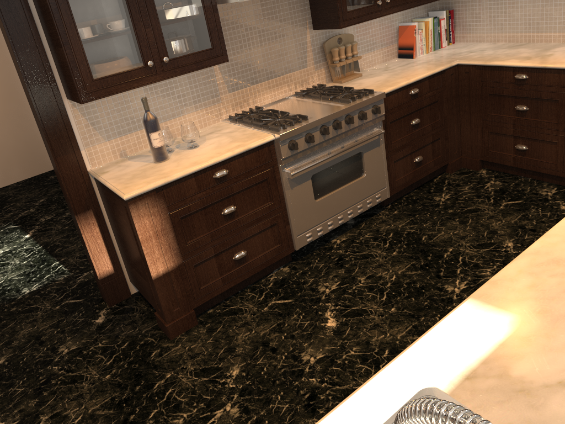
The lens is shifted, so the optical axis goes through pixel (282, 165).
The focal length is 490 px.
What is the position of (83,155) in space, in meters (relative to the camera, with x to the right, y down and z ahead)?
(-1.17, -0.06, 2.86)

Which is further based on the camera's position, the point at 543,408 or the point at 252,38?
the point at 252,38

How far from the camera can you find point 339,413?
1035 mm

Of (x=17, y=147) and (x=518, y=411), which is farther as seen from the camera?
(x=17, y=147)

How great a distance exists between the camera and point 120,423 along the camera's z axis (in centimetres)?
226

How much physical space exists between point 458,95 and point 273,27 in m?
1.60

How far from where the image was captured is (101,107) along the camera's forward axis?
2.86 metres

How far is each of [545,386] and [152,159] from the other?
2.32m

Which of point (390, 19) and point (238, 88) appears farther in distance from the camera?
point (390, 19)

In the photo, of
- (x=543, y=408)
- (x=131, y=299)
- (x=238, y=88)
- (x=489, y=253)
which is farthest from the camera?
(x=238, y=88)

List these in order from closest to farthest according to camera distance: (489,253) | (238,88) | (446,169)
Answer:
(489,253)
(238,88)
(446,169)

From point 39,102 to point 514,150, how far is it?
328 cm

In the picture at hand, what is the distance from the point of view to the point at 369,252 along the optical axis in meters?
3.20

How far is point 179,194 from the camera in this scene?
2.61 m

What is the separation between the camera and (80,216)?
2.91 meters

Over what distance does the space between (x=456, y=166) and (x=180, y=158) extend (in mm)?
2409

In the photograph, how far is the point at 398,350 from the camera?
238cm

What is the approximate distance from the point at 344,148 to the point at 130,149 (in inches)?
53.4

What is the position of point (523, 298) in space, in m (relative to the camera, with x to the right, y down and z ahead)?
(0.62, 0.34, 1.26)

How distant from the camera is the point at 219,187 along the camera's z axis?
275 cm

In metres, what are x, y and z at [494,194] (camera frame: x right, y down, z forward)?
(1.57, 0.21, 3.61)

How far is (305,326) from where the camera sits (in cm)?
265

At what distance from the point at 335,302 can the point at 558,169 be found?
196 centimetres
